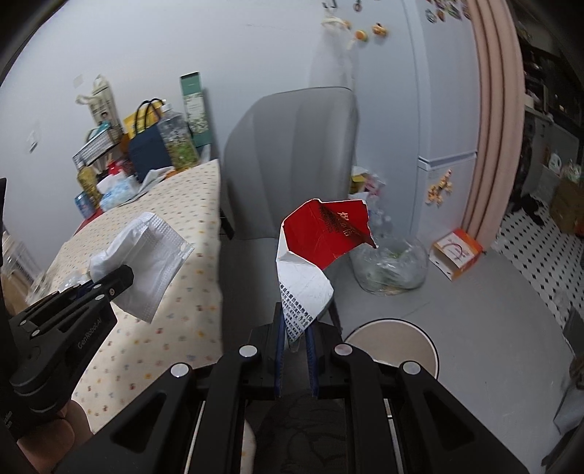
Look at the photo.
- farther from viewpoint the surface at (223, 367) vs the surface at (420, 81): surface at (420, 81)
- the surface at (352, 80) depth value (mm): 749
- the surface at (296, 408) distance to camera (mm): 293
